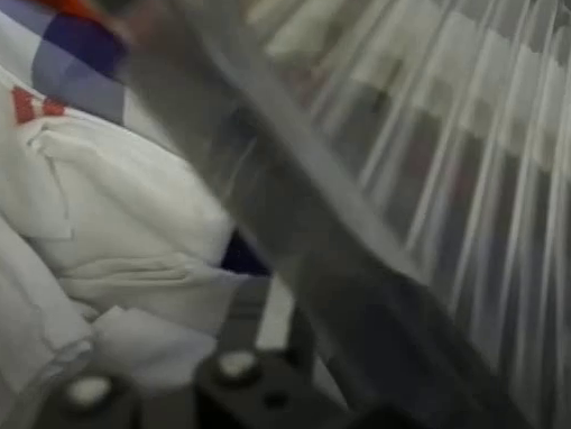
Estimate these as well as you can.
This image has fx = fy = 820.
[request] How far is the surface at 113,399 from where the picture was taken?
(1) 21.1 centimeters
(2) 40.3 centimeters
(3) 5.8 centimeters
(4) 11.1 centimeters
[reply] 4
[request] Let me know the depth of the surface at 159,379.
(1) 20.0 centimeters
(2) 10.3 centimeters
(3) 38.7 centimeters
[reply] 3
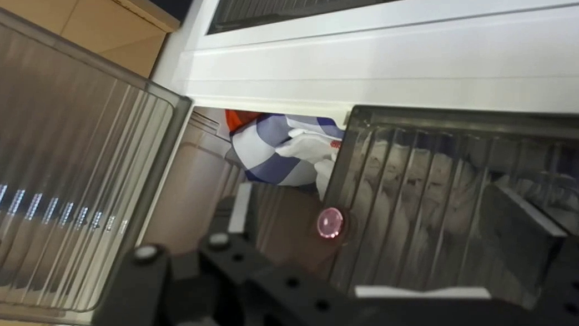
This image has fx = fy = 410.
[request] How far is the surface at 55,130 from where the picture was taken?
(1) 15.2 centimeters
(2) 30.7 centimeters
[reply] 2
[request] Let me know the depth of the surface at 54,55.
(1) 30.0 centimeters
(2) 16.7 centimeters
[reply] 1
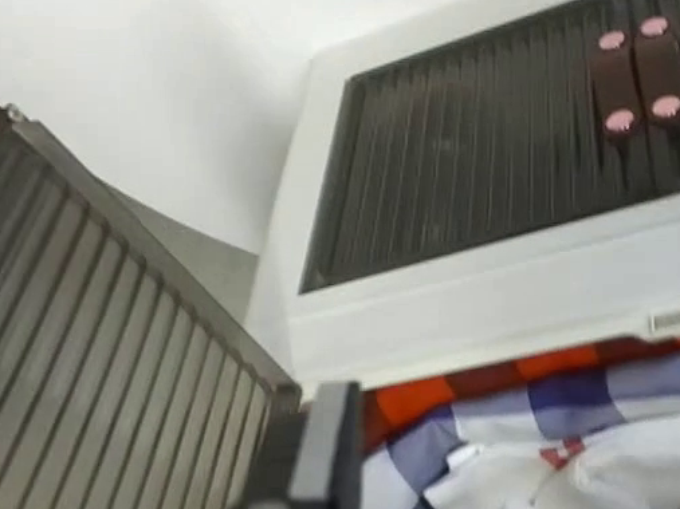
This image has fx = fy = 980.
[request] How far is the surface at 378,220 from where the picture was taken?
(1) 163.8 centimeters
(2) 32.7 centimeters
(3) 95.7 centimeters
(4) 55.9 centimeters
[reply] 4
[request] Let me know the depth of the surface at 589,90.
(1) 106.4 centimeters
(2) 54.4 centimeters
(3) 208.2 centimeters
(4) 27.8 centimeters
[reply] 2
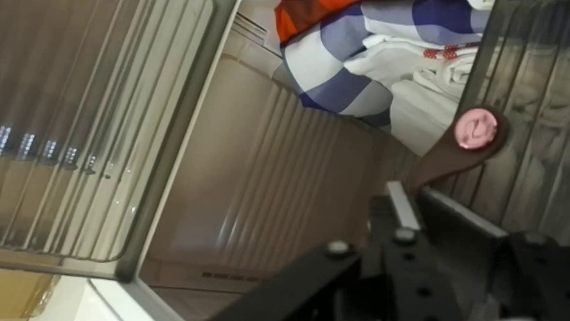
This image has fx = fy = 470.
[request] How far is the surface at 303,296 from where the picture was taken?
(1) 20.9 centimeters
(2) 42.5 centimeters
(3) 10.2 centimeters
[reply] 3
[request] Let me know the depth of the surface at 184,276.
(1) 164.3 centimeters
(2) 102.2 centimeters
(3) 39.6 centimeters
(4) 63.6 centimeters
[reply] 3
